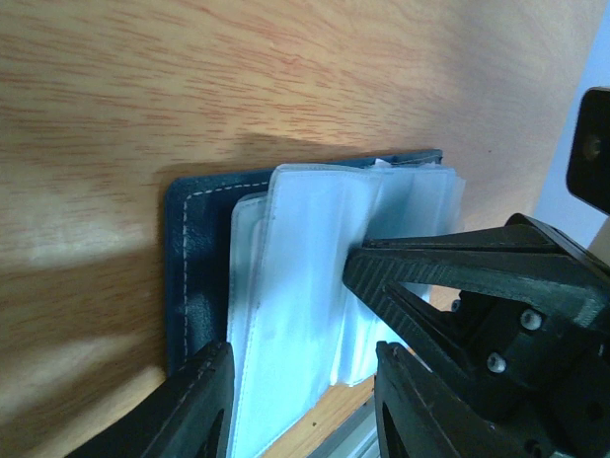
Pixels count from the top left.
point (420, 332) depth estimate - 141 millimetres
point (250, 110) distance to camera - 94 millimetres
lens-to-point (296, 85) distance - 104 millimetres
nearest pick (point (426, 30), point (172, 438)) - point (172, 438)
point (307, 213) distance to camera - 111 millimetres
